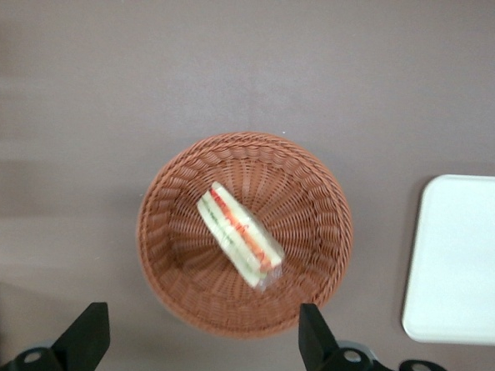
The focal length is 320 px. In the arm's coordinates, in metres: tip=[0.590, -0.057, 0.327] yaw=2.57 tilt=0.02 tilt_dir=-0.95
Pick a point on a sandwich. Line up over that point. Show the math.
Sandwich: pixel (238, 234)
Where the gripper would land: (224, 214)
Error right in the picture ~ 0.018 m
Error up in the picture ~ -0.023 m
Picture right, in the arm's axes = (cos(yaw), sin(yaw)) = (cos(2.57), sin(2.57)) = (-0.841, 0.541)
Picture up, in the arm's axes = (-sin(yaw), cos(yaw)) = (-0.541, -0.841)
Move = error right * picture right + error up * picture up = 0.018 * (-0.841, 0.541) + (-0.023) * (-0.541, -0.841) = (-0.003, 0.029) m
Goal = tip + move = (0.590, -0.057) + (-0.003, 0.029) = (0.587, -0.028) m
Distance to move = sqrt((-0.003)**2 + 0.029**2) = 0.029 m
Lined up already (within 0.02 m)? 0.029 >= 0.02, so no
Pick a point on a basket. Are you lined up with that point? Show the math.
Basket: pixel (169, 188)
Where the gripper would land: (224, 214)
Error right in the picture ~ -0.075 m
Error up in the picture ~ 0.030 m
Picture right, in the arm's axes = (cos(yaw), sin(yaw)) = (cos(2.57), sin(2.57)) = (-0.841, 0.541)
Picture up, in the arm's axes = (-sin(yaw), cos(yaw)) = (-0.541, -0.841)
Move = error right * picture right + error up * picture up = -0.075 * (-0.841, 0.541) + 0.030 * (-0.541, -0.841) = (0.047, -0.066) m
Goal = tip + move = (0.590, -0.057) + (0.047, -0.066) = (0.637, -0.123) m
Distance to move = sqrt(0.047**2 + (-0.066)**2) = 0.081 m
Lined up (within 0.02 m)? 0.081 >= 0.02, so no
